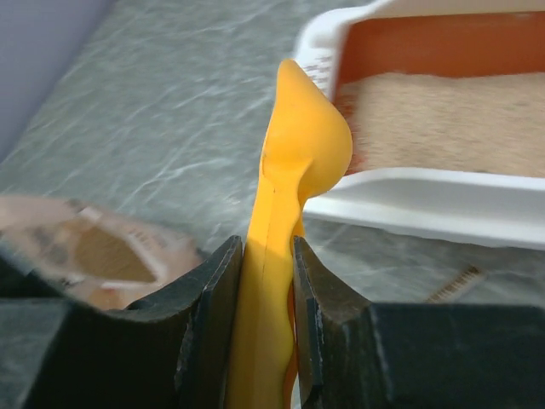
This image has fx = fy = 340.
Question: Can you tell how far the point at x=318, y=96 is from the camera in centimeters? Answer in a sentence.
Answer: Seen from the camera, the point at x=318, y=96 lies at a depth of 18.6 cm.

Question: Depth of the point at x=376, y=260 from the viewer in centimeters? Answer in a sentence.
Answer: The point at x=376, y=260 has a depth from the camera of 43.5 cm.

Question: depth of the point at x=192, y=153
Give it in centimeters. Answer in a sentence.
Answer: Relative to the camera, the point at x=192, y=153 sits at a depth of 55.5 cm.

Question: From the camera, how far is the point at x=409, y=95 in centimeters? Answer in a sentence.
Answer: In camera coordinates, the point at x=409, y=95 has a depth of 47.2 cm.

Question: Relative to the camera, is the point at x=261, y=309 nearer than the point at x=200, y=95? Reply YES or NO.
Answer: YES

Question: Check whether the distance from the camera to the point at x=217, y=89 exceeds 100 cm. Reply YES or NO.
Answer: NO

